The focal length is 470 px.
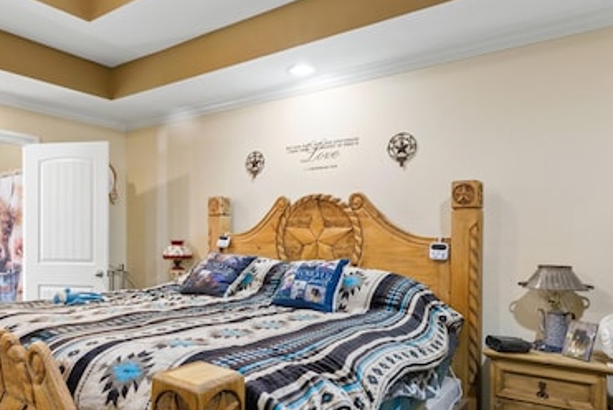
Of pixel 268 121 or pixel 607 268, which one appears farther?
pixel 268 121

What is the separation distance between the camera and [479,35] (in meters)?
2.92

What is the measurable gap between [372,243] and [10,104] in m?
3.09

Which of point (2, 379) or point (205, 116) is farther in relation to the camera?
point (205, 116)

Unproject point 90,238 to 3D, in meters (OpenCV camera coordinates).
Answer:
(-1.80, 0.28, 3.69)

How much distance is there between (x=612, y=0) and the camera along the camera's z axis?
260 cm

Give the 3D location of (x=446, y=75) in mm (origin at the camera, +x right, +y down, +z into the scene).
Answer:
(837, -785, 3112)

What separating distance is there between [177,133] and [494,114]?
8.60 ft

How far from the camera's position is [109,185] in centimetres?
407

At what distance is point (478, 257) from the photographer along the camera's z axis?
280cm

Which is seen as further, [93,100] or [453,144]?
[93,100]

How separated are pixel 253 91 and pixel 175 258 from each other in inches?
59.5

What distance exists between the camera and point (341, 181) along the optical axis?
339 cm

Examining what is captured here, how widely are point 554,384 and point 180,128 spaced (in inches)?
133

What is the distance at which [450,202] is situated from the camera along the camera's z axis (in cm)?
301

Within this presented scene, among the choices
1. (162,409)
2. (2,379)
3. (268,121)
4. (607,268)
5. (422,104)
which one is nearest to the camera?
(162,409)

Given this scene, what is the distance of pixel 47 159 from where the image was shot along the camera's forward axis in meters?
3.70

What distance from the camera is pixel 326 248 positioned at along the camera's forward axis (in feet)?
10.9

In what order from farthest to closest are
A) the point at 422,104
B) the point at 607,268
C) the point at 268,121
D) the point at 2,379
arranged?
the point at 268,121 > the point at 422,104 > the point at 607,268 > the point at 2,379

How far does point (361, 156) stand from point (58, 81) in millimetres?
2338

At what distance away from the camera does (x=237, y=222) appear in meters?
3.81

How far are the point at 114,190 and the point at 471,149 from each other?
3161 mm

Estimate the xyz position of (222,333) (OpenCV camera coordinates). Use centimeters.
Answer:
(-33, 49, 174)
